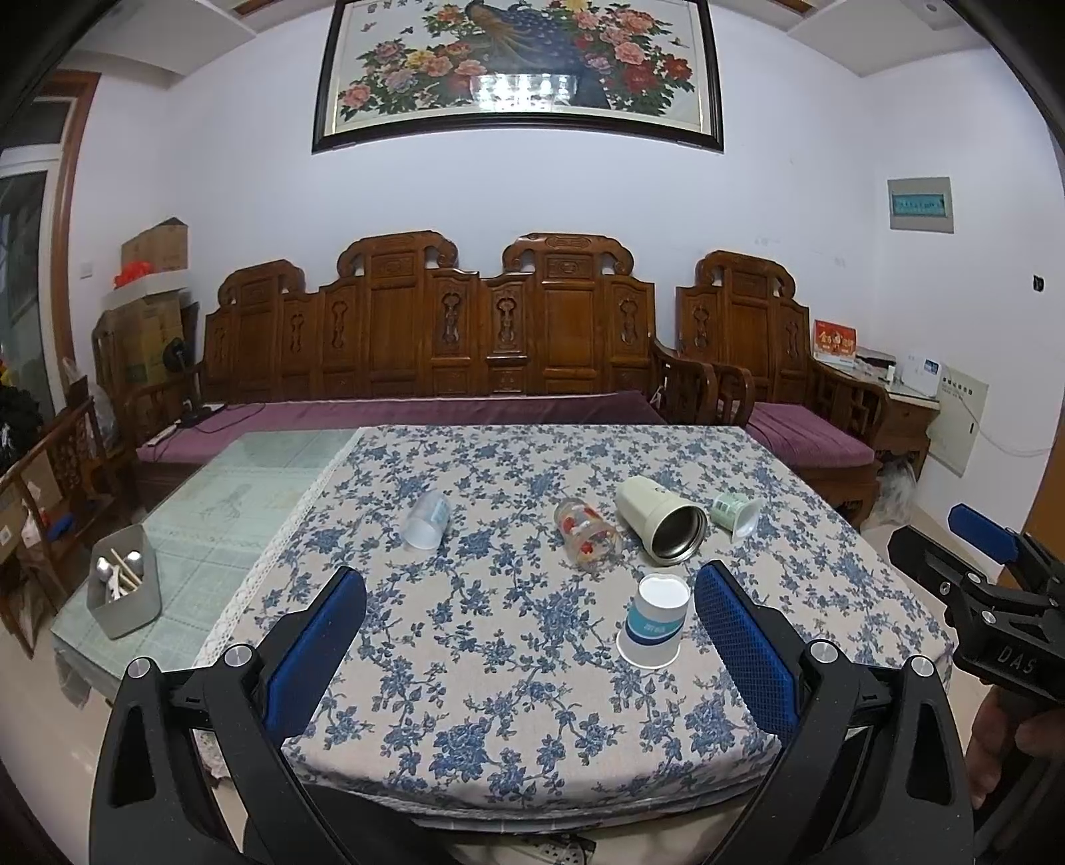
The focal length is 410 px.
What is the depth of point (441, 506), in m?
0.57
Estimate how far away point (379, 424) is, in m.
1.31
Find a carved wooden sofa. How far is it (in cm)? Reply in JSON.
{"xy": [433, 346], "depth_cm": 156.2}
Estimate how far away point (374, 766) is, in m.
0.26
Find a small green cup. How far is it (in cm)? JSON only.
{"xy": [736, 511], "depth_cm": 55.0}
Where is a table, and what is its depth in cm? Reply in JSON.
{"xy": [466, 666], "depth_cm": 37.4}
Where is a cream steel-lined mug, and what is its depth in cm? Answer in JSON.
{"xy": [661, 519], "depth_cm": 49.1}
